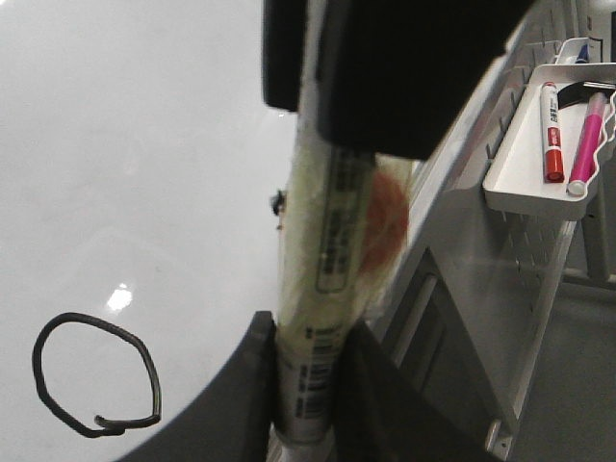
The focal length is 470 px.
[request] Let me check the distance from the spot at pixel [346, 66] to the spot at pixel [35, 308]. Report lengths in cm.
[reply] approx. 17.1 cm
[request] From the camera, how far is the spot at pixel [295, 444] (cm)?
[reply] approx. 10.7 cm
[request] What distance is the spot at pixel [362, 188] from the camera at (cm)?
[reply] approx. 8.5 cm
